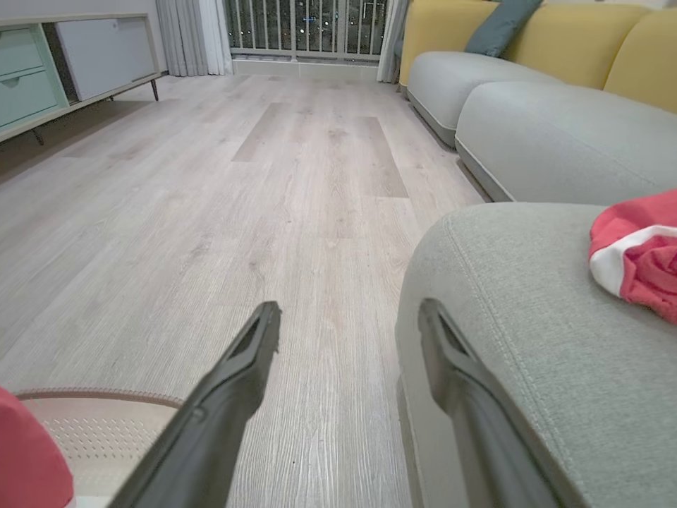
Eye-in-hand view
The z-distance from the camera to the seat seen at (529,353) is 0.27 meters.
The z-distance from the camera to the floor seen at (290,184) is 1.40 meters.
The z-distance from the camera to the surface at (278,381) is 0.65 meters.
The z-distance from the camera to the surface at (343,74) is 3.66 meters.
